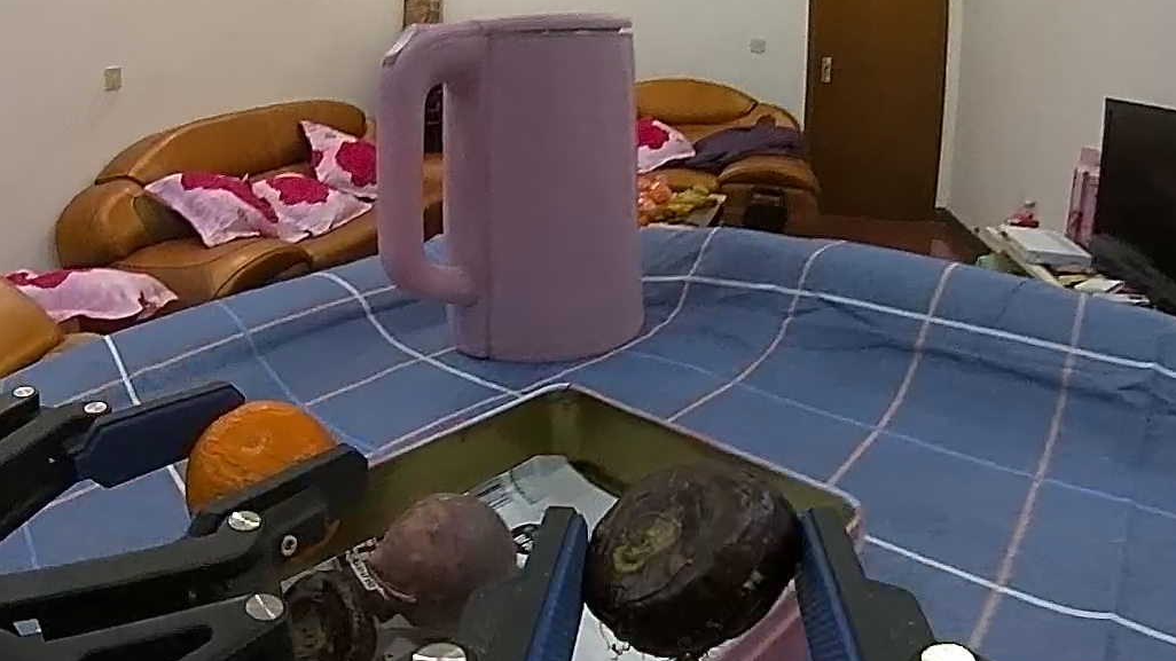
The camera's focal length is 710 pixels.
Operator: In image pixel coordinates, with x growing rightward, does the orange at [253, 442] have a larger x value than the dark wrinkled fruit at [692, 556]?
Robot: no
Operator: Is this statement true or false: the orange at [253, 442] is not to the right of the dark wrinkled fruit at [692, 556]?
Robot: true
